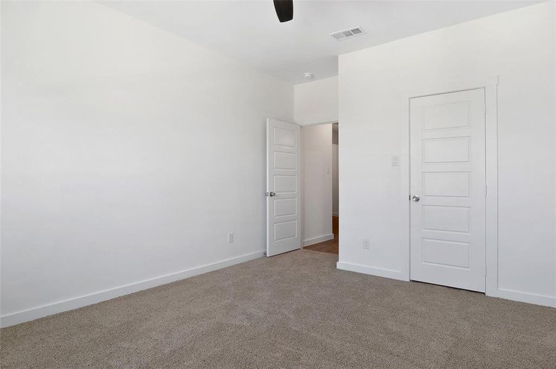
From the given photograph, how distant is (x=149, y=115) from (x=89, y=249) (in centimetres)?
143

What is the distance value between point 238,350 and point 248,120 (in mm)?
3117

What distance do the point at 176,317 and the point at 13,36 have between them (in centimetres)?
255

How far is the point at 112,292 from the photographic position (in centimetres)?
300

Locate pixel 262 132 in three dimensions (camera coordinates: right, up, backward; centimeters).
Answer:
(-22, 77, -470)

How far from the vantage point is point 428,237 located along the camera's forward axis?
344 centimetres

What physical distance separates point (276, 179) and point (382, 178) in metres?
1.60

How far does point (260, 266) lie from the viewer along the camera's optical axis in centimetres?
410

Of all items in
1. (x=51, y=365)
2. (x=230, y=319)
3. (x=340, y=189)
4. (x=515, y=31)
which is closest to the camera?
(x=51, y=365)

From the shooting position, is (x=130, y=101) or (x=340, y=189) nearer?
(x=130, y=101)

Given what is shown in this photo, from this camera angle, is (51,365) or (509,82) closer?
(51,365)

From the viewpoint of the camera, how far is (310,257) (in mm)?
4574

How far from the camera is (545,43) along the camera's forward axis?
2.84 m

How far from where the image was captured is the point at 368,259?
384 cm

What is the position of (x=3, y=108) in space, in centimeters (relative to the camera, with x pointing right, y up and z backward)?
(-208, 58, -239)

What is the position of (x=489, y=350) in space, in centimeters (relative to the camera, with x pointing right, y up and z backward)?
(138, -108, -206)

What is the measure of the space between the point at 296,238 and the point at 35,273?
340 cm

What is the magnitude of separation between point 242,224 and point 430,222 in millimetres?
2354

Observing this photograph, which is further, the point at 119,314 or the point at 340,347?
the point at 119,314

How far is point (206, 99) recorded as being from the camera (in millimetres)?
3877

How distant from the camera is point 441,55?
3352 millimetres

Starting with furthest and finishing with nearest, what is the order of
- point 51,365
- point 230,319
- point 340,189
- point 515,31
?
point 340,189
point 515,31
point 230,319
point 51,365

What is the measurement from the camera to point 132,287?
3.15m
